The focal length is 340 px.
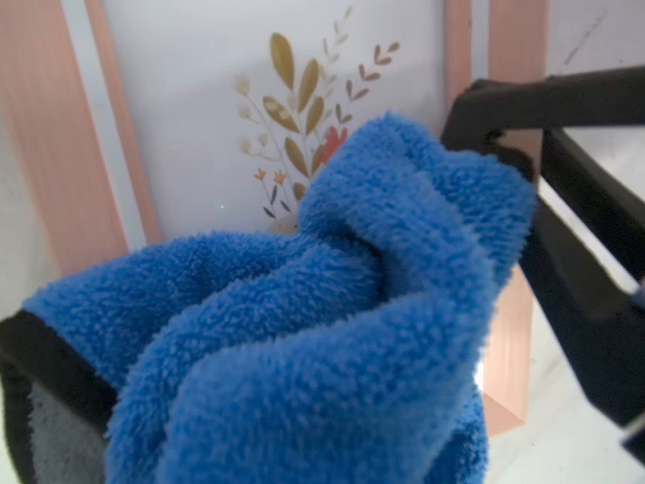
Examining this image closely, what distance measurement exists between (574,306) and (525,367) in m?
0.089

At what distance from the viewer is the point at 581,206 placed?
0.357 ft

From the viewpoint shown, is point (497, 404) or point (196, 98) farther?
point (497, 404)

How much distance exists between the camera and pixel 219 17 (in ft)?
0.312

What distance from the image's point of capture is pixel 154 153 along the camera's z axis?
95 mm

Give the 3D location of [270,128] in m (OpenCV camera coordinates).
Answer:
(-0.017, -0.033, 0.106)

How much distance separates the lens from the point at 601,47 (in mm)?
140

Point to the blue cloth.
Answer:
(291, 349)

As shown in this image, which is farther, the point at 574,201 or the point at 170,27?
the point at 574,201

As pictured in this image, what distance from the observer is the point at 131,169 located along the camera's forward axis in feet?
0.300

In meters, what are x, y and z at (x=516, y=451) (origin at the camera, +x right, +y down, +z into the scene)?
(0.091, 0.094, 0.174)

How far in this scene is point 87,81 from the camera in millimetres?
84

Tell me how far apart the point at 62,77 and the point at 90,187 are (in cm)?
2.7

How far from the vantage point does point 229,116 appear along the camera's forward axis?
0.101 m

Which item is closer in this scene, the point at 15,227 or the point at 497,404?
the point at 15,227

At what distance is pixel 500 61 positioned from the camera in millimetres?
124

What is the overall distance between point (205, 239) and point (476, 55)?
106 millimetres
